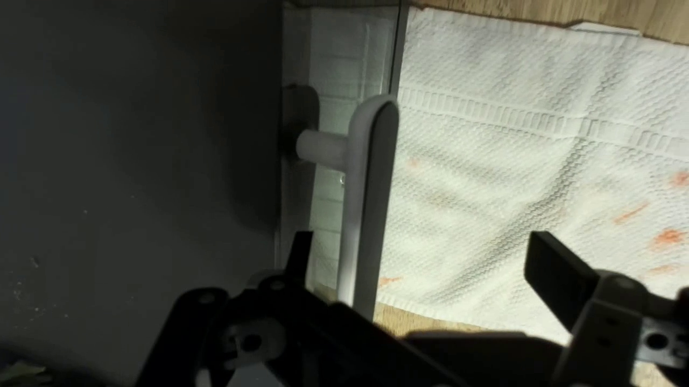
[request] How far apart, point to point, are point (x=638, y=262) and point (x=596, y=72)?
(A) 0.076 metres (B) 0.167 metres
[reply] (B) 0.167 metres
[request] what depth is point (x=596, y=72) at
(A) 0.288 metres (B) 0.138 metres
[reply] (A) 0.288 metres
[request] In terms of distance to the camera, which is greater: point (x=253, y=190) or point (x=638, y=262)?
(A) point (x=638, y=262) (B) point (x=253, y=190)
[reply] (A) point (x=638, y=262)
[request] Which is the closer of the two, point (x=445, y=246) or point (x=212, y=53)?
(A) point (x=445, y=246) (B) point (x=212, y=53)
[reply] (B) point (x=212, y=53)
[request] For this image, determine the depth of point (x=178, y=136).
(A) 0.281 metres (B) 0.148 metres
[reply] (B) 0.148 metres
